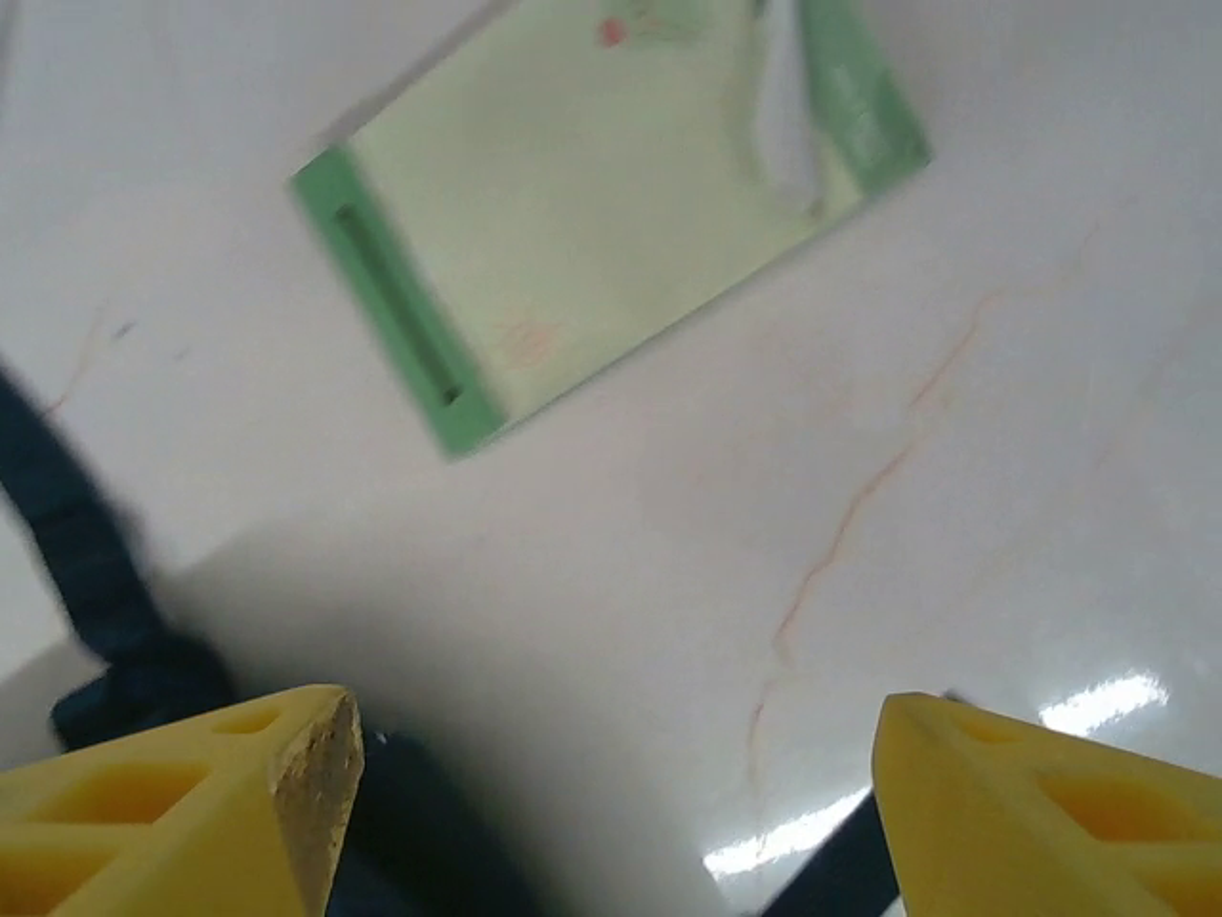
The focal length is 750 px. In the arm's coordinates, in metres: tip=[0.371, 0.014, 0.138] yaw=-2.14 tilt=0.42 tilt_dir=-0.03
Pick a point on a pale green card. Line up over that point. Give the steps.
Pale green card: at (592, 213)
Going straight down, the gripper lands at: (710, 533)
Error right in the picture ≈ -0.031 m
Error up in the picture ≈ 0.086 m
Picture right, in the arm's axes = (cos(yaw), sin(yaw)) = (cos(-2.14), sin(-2.14)) = (-0.539, -0.842)
Picture up, in the arm's axes = (-sin(yaw), cos(yaw)) = (0.842, -0.539)
Move = error right × picture right + error up × picture up = -0.031 × (-0.539, -0.842) + 0.086 × (0.842, -0.539) = (0.089, -0.020) m
Goal = tip + move = (0.371, 0.014) + (0.089, -0.020) = (0.460, -0.006) m
Distance to move = √(0.089² + (-0.020)²) = 0.091 m
Lined up before the move (within 0.02 m)? 0.091 ≥ 0.02, so no
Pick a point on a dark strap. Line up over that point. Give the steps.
Dark strap: at (96, 575)
Going straight down, the gripper lands at: (710, 533)
Error right in the picture ≈ -0.215 m
Error up in the picture ≈ -0.027 m
Picture right, in the arm's axes = (cos(yaw), sin(yaw)) = (cos(-2.14), sin(-2.14)) = (-0.539, -0.842)
Picture up, in the arm's axes = (-sin(yaw), cos(yaw)) = (0.842, -0.539)
Move = error right × picture right + error up × picture up = -0.215 × (-0.539, -0.842) + (-0.027) × (0.842, -0.539) = (0.093, 0.196) m
Goal = tip + move = (0.371, 0.014) + (0.093, 0.196) = (0.464, 0.210) m
Distance to move = √(0.093² + 0.196²) = 0.217 m
Lined up before the move (within 0.02 m)? 0.217 ≥ 0.02, so no
